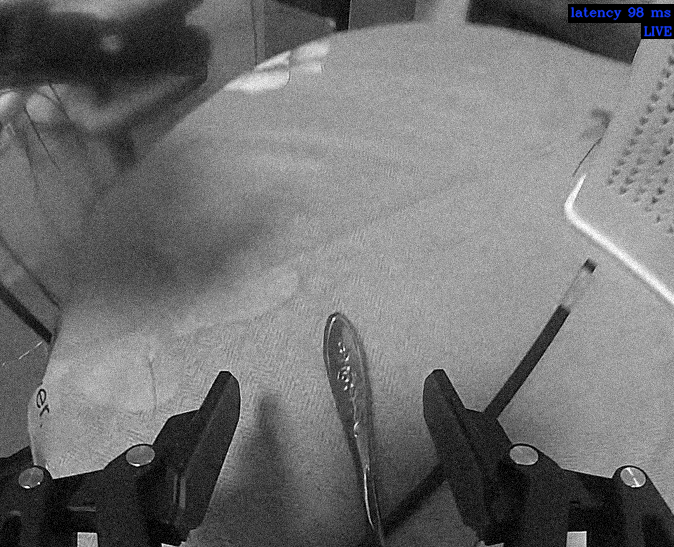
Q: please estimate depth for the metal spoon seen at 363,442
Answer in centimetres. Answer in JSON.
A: {"answer_cm": 13.7}
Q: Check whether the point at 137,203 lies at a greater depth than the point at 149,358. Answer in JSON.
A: {"answer": true}
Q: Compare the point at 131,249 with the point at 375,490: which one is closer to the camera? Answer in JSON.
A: {"answer": "point at 375,490"}
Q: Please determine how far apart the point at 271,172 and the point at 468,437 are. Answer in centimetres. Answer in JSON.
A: {"answer_cm": 18.1}
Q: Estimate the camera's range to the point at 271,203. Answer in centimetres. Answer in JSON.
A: {"answer_cm": 20.6}
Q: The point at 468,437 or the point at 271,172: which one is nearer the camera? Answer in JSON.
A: {"answer": "point at 468,437"}
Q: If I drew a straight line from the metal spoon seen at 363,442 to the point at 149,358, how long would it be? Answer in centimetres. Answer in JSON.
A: {"answer_cm": 9.6}
